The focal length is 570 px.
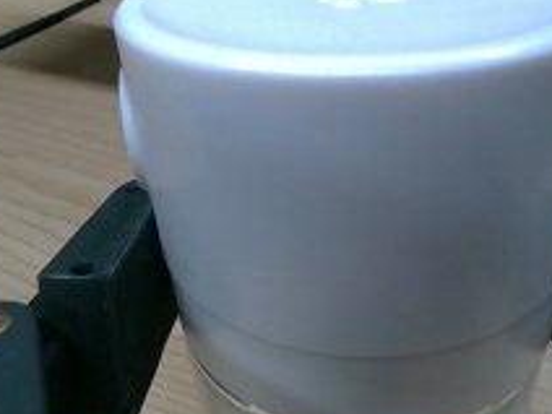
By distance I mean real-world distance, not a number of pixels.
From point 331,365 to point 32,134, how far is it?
0.270 meters

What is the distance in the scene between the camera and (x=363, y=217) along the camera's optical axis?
5.3cm

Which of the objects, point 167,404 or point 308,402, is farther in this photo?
point 167,404

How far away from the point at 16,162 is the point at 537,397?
24.1 centimetres

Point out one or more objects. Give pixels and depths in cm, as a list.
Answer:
- jar (365, 212): 5.3 cm

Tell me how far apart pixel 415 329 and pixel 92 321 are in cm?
3.7

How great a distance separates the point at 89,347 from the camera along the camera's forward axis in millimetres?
68

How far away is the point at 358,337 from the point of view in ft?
0.201

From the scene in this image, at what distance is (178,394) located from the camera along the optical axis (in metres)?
0.173

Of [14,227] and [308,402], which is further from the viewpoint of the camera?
[14,227]

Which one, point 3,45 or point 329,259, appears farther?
point 3,45

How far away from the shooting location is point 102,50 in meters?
0.373

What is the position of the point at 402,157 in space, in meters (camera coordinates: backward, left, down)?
(-0.050, -0.011, -0.004)

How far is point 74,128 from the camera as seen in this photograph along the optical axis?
29.7cm

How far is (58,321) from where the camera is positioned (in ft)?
0.223

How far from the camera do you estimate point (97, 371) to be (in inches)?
2.74

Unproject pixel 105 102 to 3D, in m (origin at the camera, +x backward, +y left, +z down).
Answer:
(-0.317, 0.095, -0.058)
